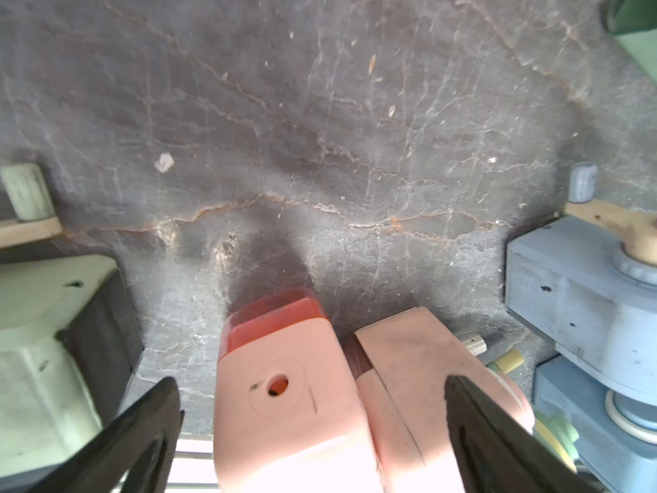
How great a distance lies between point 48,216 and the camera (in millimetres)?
101

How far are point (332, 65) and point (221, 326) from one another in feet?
0.444

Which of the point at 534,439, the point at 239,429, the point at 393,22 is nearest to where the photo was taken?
the point at 534,439

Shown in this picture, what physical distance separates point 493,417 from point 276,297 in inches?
4.12

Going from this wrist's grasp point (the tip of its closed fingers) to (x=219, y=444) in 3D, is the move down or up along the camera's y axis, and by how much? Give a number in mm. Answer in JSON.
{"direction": "down", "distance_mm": 19}

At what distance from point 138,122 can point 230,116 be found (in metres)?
0.036

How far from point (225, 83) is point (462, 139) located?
122 millimetres

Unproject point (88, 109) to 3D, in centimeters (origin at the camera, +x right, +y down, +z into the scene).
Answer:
(-9.3, -5.0, 9.8)

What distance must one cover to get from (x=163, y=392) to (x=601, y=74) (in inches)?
10.14

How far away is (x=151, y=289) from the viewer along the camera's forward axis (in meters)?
0.131

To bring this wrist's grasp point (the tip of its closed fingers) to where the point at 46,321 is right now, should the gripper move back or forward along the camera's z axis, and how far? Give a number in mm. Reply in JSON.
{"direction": "back", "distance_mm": 17}

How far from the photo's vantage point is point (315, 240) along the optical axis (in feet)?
0.488

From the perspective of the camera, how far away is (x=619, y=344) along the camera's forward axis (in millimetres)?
143

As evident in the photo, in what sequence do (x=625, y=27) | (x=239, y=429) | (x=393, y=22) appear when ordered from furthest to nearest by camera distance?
(x=625, y=27)
(x=393, y=22)
(x=239, y=429)

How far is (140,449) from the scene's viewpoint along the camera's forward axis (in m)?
0.076

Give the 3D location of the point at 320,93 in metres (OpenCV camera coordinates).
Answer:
(-0.004, -0.065, 0.122)

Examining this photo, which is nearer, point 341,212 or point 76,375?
point 76,375

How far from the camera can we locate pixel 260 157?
12.4cm

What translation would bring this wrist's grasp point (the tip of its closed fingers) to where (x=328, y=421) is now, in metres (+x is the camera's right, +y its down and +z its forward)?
(0.007, 0.010, 0.002)

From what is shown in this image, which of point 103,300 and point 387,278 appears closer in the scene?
point 103,300

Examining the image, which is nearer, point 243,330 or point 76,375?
point 76,375

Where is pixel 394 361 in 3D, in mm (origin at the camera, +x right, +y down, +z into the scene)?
(35, 57, 152)

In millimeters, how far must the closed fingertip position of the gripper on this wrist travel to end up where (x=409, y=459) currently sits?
57

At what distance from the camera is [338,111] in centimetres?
12.7

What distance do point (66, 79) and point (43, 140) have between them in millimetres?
24

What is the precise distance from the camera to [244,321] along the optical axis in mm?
140

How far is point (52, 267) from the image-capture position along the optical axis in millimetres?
105
